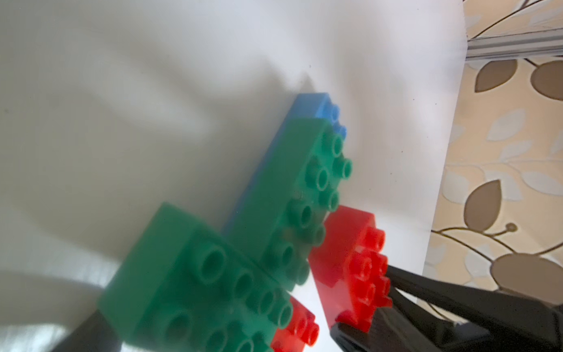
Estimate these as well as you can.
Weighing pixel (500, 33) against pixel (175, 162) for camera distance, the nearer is pixel (175, 162).
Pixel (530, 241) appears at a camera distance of 0.590 metres.
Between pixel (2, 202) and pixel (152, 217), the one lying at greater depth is pixel (152, 217).
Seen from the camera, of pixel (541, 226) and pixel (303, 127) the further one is pixel (541, 226).
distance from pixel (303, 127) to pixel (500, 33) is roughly 0.706 metres
